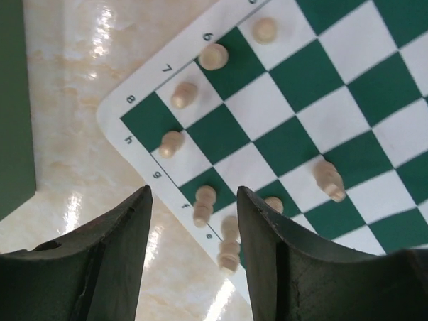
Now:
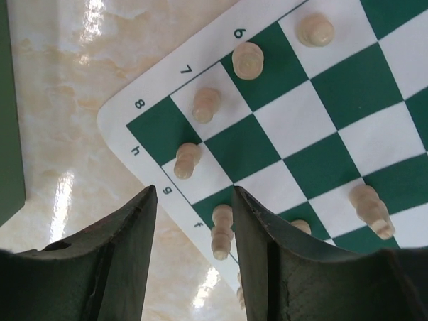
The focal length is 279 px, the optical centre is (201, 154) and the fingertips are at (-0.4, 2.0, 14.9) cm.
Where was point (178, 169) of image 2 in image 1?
[165, 154]
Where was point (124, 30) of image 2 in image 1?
[116, 40]
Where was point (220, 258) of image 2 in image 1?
[199, 226]
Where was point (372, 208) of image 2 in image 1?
[333, 183]
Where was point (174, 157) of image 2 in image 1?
[161, 144]
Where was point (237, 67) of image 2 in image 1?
[208, 64]
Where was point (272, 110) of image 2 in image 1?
[239, 99]
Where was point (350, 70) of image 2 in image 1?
[299, 62]
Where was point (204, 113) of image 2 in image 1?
[183, 104]
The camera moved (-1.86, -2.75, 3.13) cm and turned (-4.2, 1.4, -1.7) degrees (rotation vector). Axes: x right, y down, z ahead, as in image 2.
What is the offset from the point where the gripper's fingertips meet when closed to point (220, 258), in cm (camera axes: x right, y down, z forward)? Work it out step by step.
Match in image 1: (199, 226)
Lens distortion: small
Corrected for the turn = (199, 226) rotated by (4.2, -1.4, 1.7) degrees = (190, 204)
Parallax in y = 204 - 258 = -54 px
Pixels from centre = 204 - 154 = 50 px
Depth = (focal length * move down - pixels from centre * move ahead) / parallax = (279 * (-2.75) - 50 * 3.13) / (-54) = (-767.25 - 156.5) / (-54) = -923.75 / (-54) = 17.1 cm
Right of the camera = (x - centre x) * depth / focal length = (220 - 201) * 17.1 / 279 = 1.2 cm
Down from the camera = (y - centre y) * depth / focal length = (258 - 154) * 17.1 / 279 = 6.4 cm
Offset = (right, down, depth) - fingertips = (1.2, 6.4, 17.1) - (-0.4, 2.0, 14.9) = (1.6, 4.4, 2.2) cm
If I closed now, would that point be between the fingertips? no
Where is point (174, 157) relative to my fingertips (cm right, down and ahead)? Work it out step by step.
Match in image 1: (161, 144)
Lens distortion: small
Corrected for the turn = (161, 144) rotated by (4.2, -1.4, 1.7) degrees = (154, 122)
Parallax in y = 122 - 157 = -35 px
Pixels from centre = 122 - 154 = -32 px
Depth = (focal length * move down - pixels from centre * move ahead) / parallax = (279 * (-2.75) - (-32) * 3.13) / (-35) = (-767.25 - (-100.16)) / (-35) = -667.09 / (-35) = 19.1 cm
Right of the camera = (x - centre x) * depth / focal length = (174 - 201) * 19.1 / 279 = -1.8 cm
Down from the camera = (y - centre y) * depth / focal length = (157 - 154) * 19.1 / 279 = 0.2 cm
Offset = (right, down, depth) - fingertips = (-1.8, 0.2, 19.1) - (-0.4, 2.0, 14.9) = (-1.4, -1.8, 4.2) cm
If I closed now, would that point be between the fingertips? no
